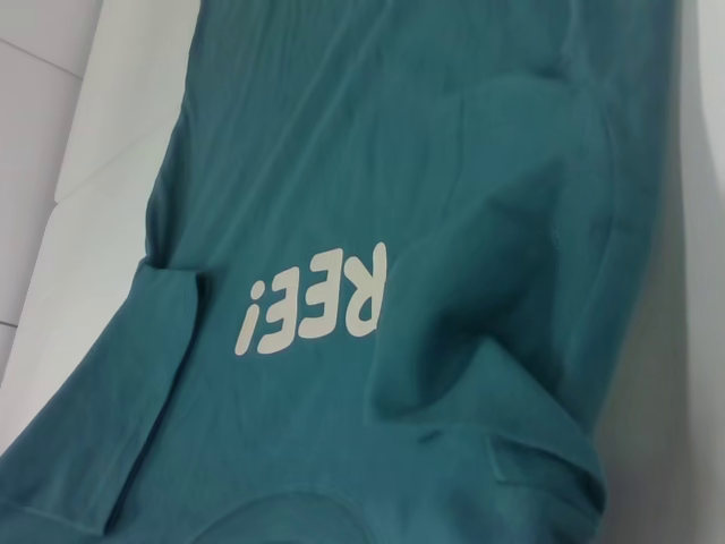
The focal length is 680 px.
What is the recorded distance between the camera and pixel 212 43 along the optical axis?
659mm

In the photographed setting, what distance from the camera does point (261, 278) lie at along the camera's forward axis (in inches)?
17.72

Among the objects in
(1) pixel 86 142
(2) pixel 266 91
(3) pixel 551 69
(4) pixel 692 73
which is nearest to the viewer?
(4) pixel 692 73

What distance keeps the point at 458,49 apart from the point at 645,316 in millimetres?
189

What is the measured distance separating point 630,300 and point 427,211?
0.126 m

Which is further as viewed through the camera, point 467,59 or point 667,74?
point 467,59

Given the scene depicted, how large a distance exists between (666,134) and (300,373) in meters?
0.220

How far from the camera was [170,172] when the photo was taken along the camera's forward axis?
0.612 m

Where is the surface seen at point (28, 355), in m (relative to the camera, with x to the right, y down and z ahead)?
(-0.404, 0.098, 0.822)

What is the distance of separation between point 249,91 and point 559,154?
1.121 ft

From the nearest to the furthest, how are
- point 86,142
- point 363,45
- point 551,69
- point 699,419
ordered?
point 699,419
point 551,69
point 363,45
point 86,142

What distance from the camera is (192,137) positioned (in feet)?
2.046

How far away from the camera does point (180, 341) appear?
0.492 metres

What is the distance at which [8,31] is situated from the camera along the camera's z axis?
38.33 inches

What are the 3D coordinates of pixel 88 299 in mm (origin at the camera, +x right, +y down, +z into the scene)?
(-292, 28, 720)

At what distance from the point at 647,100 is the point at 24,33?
3.208ft

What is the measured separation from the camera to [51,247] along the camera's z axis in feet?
2.915

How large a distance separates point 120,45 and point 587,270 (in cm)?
84.3

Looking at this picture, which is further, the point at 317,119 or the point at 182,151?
the point at 182,151

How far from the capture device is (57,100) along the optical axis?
1006 millimetres

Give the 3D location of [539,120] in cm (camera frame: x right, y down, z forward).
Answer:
(7.5, -6.7, 30.4)

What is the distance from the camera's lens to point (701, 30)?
0.873 ft

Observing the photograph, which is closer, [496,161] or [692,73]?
[692,73]
